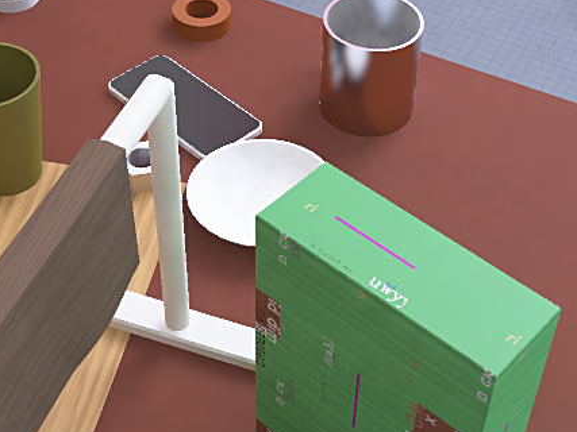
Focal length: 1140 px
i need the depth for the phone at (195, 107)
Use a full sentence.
The phone at (195, 107) sits 101.8cm from the camera.
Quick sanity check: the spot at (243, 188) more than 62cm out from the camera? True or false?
True.
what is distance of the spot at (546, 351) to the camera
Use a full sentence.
Seen from the camera, the spot at (546, 351) lies at a depth of 61.4cm.
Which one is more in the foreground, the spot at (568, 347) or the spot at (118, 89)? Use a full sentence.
The spot at (568, 347) and the spot at (118, 89) differ in depth, and the closer of them is the spot at (568, 347).
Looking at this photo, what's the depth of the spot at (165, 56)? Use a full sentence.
The spot at (165, 56) has a depth from the camera of 106.8cm.
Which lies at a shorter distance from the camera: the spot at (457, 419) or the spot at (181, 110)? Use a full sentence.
Between the spot at (181, 110) and the spot at (457, 419), the nearer to the camera turns out to be the spot at (457, 419).
